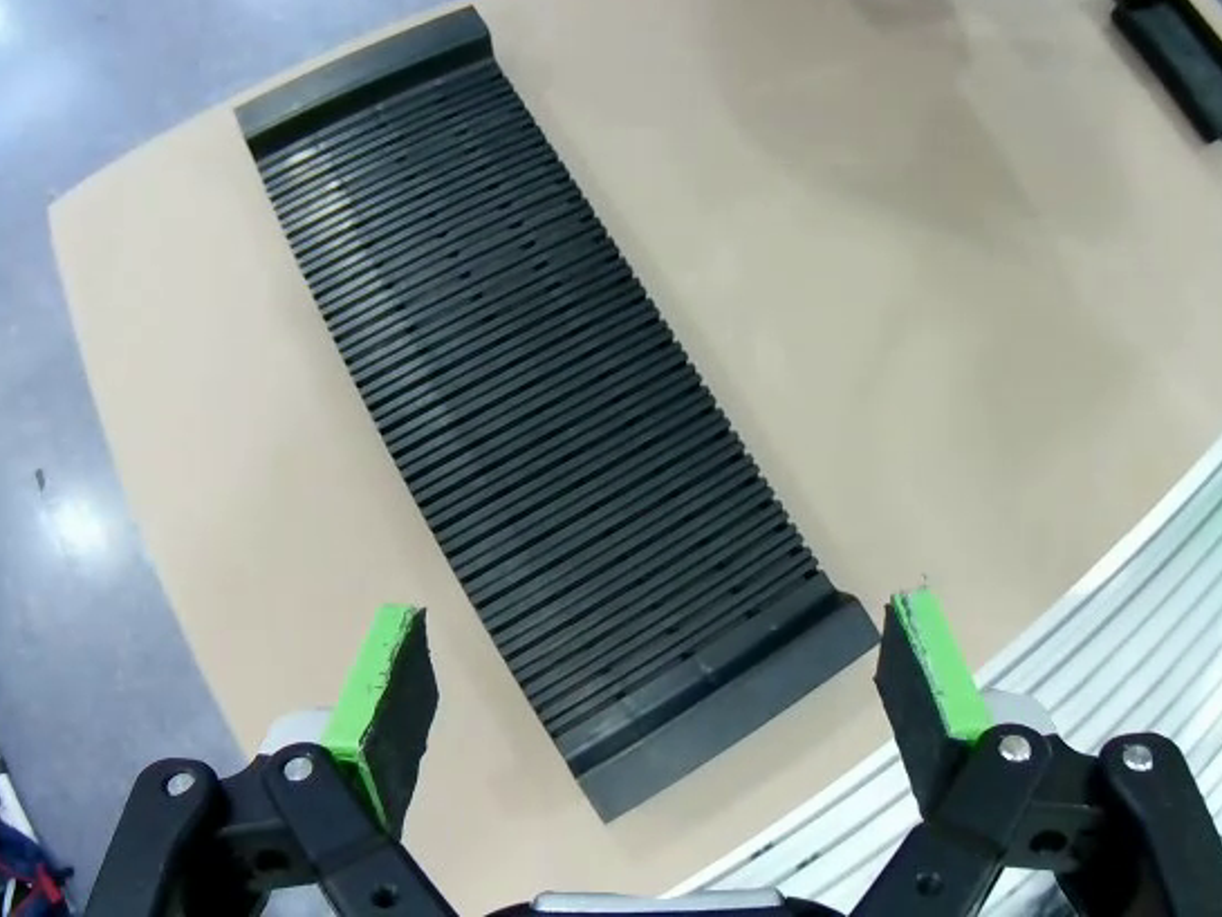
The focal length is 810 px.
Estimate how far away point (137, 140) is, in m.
1.351
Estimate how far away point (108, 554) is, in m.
1.071
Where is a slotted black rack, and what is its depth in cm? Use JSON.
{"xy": [658, 608], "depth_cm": 43.0}
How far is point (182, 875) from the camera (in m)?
0.073
